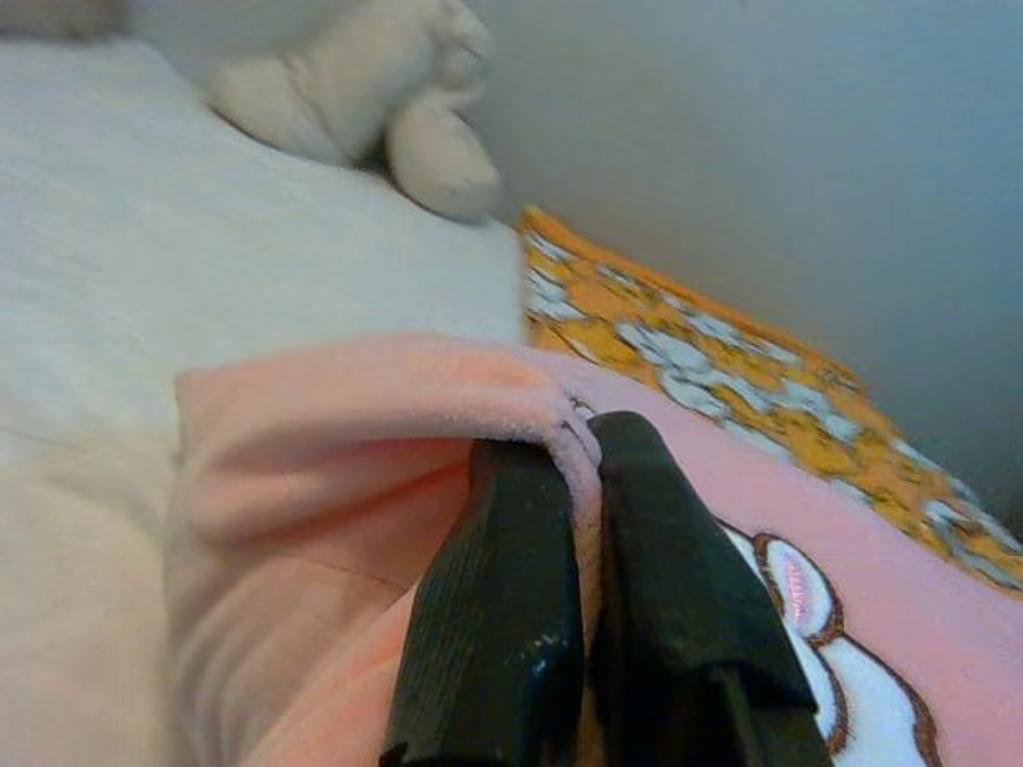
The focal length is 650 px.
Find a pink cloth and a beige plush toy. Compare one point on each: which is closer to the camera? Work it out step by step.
Pink cloth: pixel (322, 494), depth ≈ 12.3 cm
Beige plush toy: pixel (392, 72), depth ≈ 97.6 cm
Compare the depths: 12.3 < 97.6
Closer: pink cloth
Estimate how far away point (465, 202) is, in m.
1.033
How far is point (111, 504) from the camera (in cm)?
33.4
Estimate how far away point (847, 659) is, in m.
0.109
